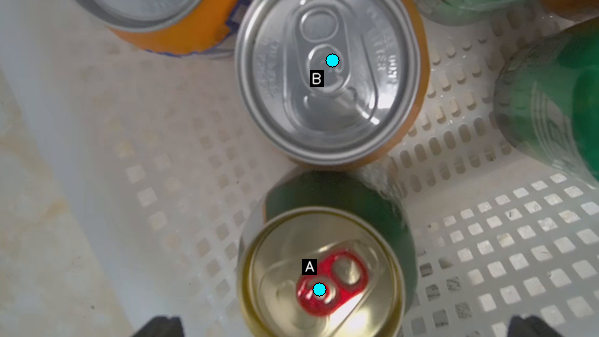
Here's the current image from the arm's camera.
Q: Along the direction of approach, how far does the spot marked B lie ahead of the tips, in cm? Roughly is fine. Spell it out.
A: Four centimetres
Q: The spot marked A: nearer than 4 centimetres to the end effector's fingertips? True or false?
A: True
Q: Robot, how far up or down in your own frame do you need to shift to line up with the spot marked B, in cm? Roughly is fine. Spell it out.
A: Six centimetres up
